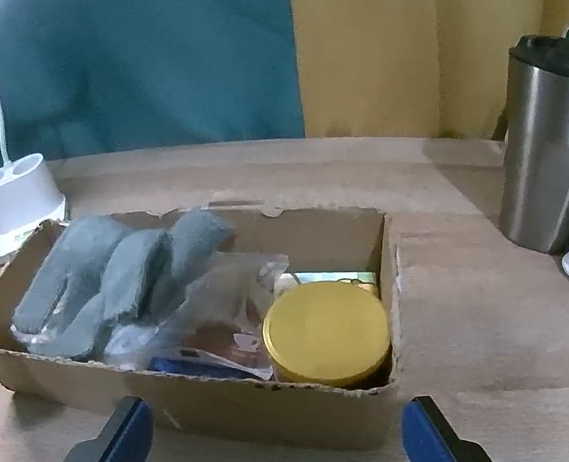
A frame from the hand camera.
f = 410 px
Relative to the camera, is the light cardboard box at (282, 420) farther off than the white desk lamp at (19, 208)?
No.
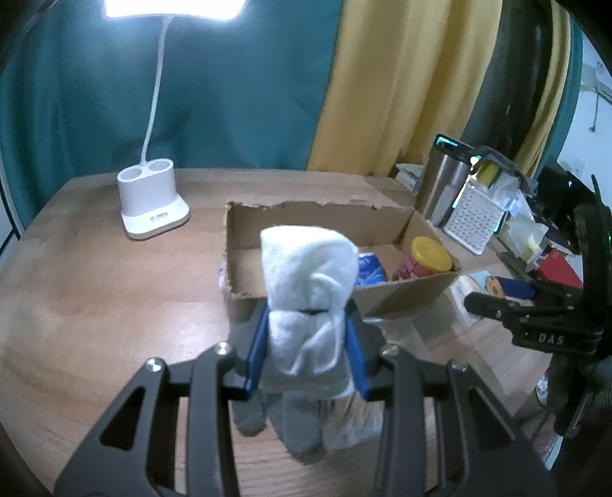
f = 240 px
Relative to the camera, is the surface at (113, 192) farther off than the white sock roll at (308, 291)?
Yes.
